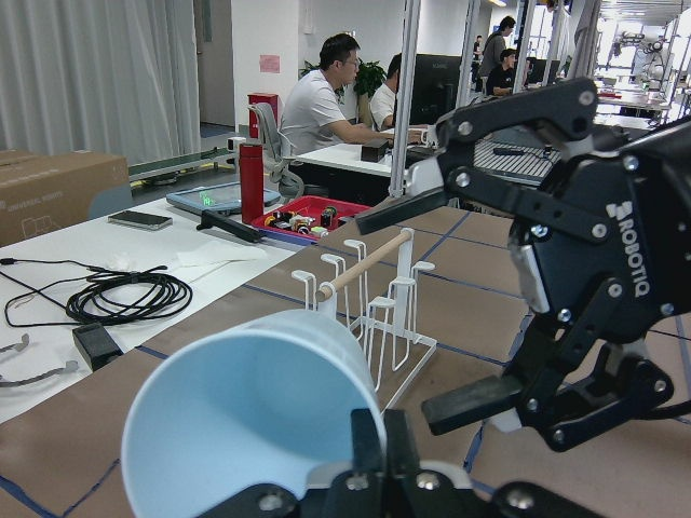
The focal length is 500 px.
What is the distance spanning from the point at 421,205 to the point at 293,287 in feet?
2.397

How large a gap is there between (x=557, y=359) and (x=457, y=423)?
0.160ft

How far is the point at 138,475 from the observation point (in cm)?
15.7

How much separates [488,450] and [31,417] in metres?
0.525

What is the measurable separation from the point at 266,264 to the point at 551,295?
1.010m

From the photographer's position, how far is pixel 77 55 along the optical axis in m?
3.577

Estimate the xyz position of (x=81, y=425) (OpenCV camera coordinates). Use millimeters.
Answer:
(-303, 187, 568)

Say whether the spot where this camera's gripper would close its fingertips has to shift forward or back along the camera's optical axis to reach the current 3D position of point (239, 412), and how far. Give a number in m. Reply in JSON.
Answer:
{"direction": "forward", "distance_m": 0.045}

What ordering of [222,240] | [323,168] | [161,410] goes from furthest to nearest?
[323,168]
[222,240]
[161,410]

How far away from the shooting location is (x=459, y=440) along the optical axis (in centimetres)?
58.4

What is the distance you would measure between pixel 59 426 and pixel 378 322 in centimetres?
44.9

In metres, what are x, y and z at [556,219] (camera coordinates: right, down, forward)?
(0.080, -0.016, 0.192)

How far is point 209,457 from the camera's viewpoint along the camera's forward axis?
0.186 meters

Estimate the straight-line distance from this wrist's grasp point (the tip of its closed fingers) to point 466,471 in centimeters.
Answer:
43.5

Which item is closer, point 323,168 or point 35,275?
point 35,275

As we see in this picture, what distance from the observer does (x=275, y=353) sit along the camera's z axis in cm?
21.4

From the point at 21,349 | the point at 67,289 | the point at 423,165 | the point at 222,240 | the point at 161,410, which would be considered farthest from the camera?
the point at 222,240

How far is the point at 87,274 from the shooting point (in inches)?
42.57

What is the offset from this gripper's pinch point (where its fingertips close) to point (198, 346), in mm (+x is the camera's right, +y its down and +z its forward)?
(-61, -30, 2)

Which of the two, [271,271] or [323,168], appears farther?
[323,168]

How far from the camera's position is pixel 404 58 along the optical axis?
4.313 feet

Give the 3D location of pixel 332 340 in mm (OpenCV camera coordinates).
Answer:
(-6, 28, 174)

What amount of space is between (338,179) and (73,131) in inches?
97.60

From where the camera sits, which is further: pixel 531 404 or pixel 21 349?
pixel 21 349

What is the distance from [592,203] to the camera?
0.194 metres

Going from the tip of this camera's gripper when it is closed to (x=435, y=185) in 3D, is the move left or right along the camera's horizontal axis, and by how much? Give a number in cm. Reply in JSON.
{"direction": "right", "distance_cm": 2.1}

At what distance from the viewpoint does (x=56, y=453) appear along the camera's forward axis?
0.528m
